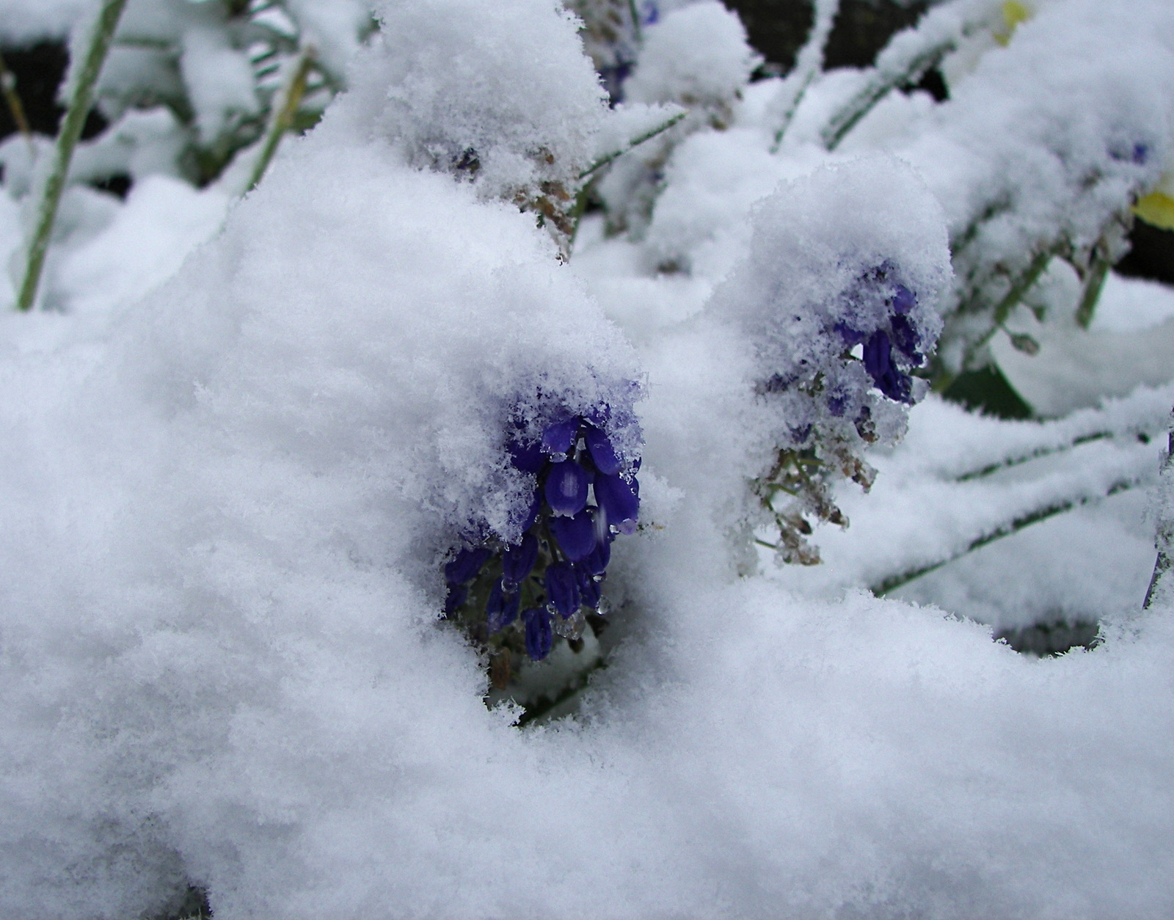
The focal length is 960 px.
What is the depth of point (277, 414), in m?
0.123
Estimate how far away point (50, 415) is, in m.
0.144
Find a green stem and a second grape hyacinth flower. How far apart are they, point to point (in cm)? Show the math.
Green stem: pixel (1001, 532), depth ≈ 16.5 cm
Second grape hyacinth flower: pixel (547, 546), depth ≈ 12.5 cm
Gap across the image ≈ 7.6 cm
Depth gap = 16.5 - 12.5 = 4.0 cm
Distance = √(gap across the image² + depth gap²) = √(7.6² + 4.0²) = 8.6 cm
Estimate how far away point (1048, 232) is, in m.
0.190
